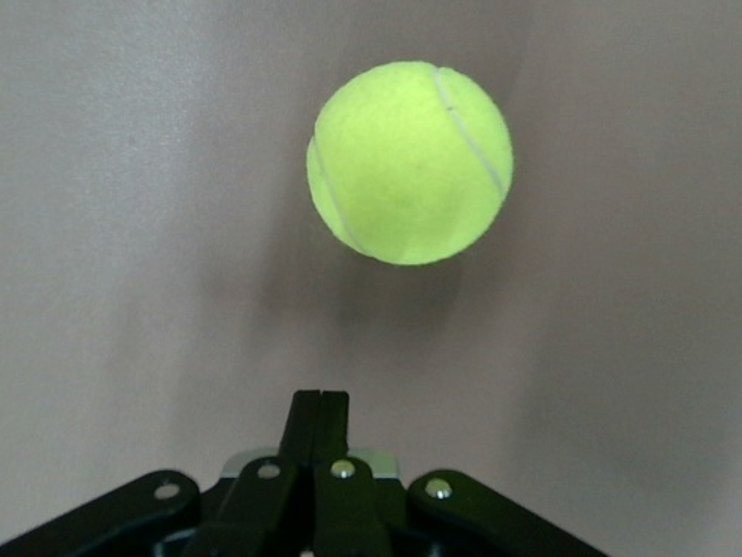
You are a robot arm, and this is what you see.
I'd like to know the width of the tennis ball at 408,150. Roughly is fine.
=> 0.06 metres
Give me the range from the camera to the tennis ball at 408,150. Roughly is fine.
=> 0.15 metres
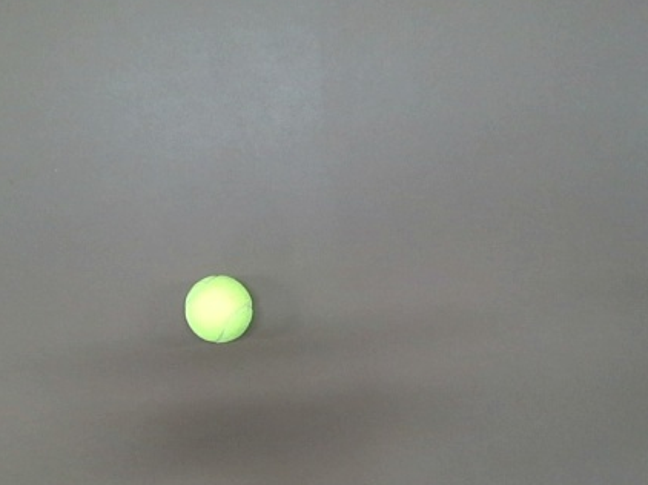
Give me the range from the camera to the tennis ball at 220,301. Roughly is fine.
=> 0.57 metres
